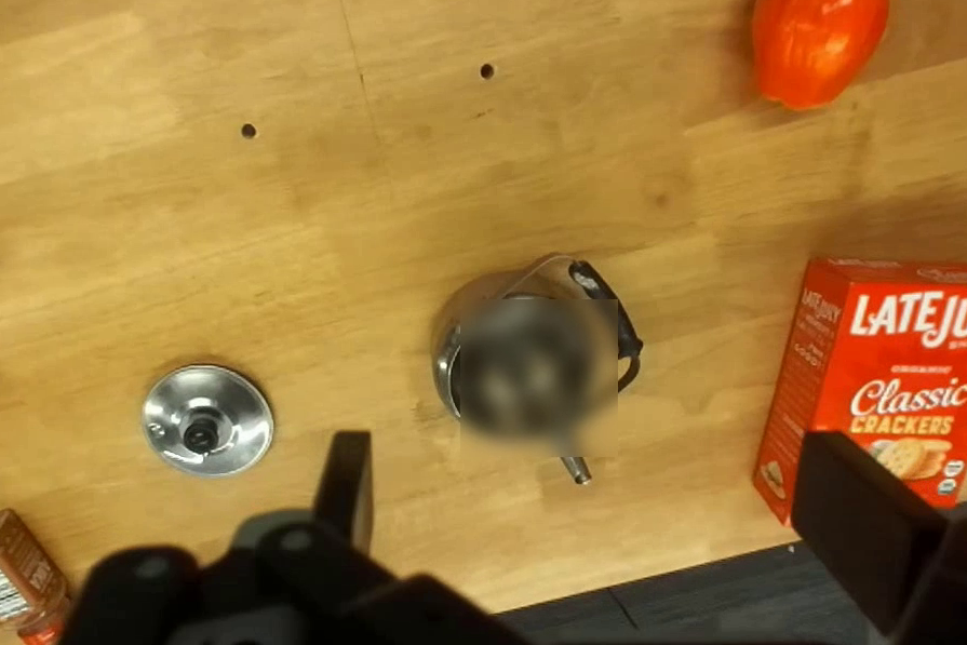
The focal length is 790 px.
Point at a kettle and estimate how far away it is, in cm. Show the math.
Pixel: (534, 334)
Endpoints: (495, 434), (585, 262)
Size in pixels = sqrt((585 - 495)^2 + (434 - 262)^2) = 194 px
Physical size ≈ 13.3 cm
Distance from the camera = focal length * physical size / size in pixels = 790 * 13.3 / 194 = 54.2 cm
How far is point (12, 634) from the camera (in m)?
0.68
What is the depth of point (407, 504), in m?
0.65
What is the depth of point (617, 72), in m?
0.52
